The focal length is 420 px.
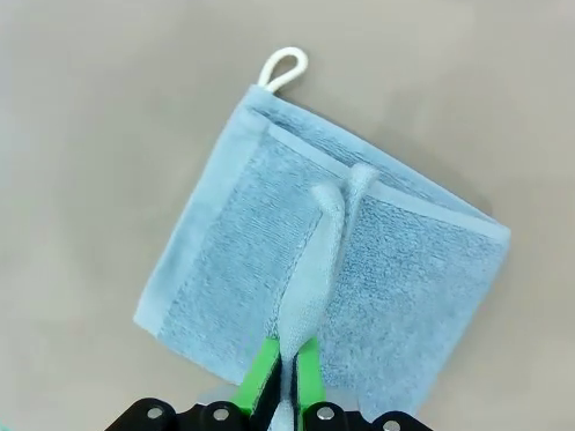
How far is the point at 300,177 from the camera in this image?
0.806 ft

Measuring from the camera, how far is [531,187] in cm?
23.0

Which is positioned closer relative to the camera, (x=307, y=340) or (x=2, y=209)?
(x=307, y=340)

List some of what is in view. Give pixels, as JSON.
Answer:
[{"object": "towel", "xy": [324, 273]}]

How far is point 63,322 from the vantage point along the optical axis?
0.957 ft

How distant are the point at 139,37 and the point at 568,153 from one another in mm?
287

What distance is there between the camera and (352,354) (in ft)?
0.83

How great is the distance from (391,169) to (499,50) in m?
0.10

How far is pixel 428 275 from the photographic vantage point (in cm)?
24.1

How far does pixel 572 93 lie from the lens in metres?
0.22

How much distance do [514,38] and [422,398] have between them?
245 mm

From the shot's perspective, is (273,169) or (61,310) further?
(61,310)

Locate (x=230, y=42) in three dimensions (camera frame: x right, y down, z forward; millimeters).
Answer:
(-35, -107, 240)

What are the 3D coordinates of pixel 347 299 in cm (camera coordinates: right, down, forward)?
(3.6, 5.1, 24.7)

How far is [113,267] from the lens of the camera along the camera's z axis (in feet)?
0.91

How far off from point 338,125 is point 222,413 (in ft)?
0.60

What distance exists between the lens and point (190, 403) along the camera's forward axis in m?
0.29

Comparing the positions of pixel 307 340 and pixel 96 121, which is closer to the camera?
pixel 307 340
